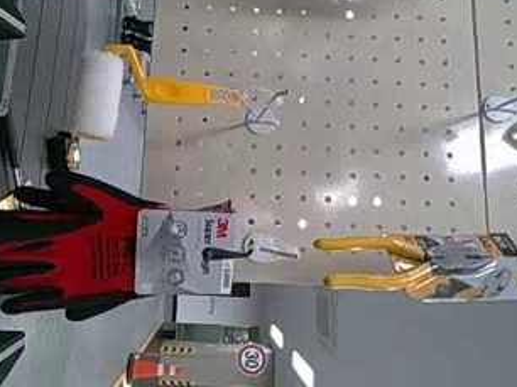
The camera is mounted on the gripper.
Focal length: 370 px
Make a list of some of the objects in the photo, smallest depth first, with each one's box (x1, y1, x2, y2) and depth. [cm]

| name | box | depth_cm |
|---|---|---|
| yellow handled pliers | [314, 235, 495, 291] | 31.5 |
| yellow paint roller | [71, 46, 243, 139] | 33.6 |
| metal pegboard hook | [245, 90, 291, 135] | 42.7 |

